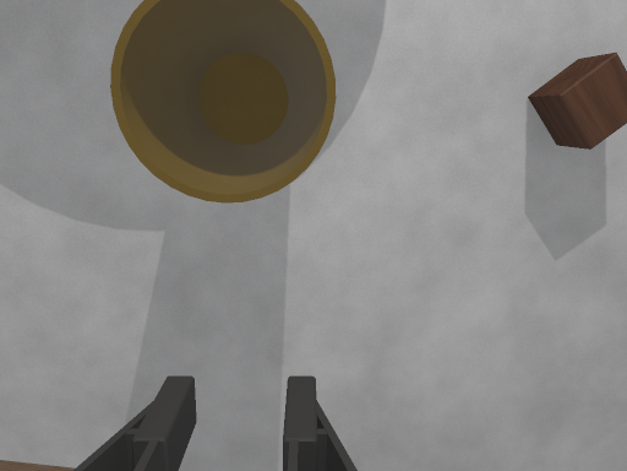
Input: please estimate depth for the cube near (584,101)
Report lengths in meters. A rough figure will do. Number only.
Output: 0.23
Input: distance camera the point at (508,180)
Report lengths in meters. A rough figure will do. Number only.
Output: 0.27
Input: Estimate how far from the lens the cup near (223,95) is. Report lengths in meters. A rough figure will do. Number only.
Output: 0.24
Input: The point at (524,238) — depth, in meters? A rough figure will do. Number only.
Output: 0.28
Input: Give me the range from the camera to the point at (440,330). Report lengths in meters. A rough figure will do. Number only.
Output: 0.29
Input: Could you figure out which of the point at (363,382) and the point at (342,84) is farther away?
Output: point at (363,382)
